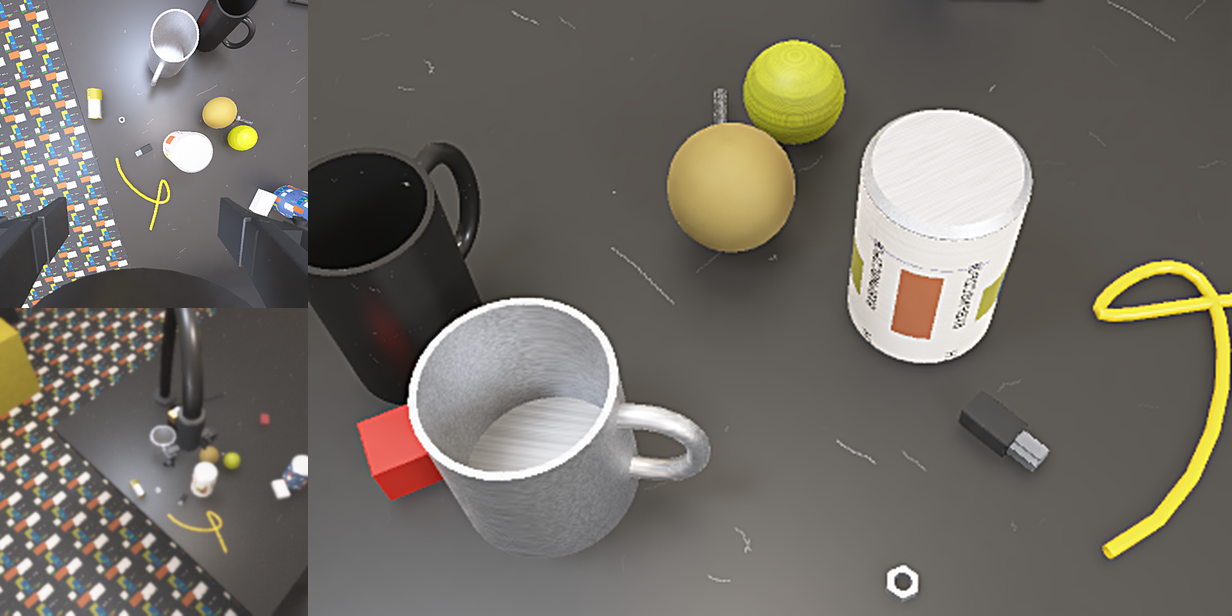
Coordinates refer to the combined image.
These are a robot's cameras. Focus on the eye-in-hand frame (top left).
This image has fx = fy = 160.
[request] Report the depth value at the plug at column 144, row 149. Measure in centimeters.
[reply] 37.4 cm
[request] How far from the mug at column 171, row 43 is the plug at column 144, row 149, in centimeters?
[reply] 24.4 cm
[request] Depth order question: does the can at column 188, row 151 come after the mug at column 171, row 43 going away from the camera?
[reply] no
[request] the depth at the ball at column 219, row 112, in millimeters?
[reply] 330 mm
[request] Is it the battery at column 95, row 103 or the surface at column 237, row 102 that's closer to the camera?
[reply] the battery at column 95, row 103
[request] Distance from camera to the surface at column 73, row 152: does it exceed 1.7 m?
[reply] no
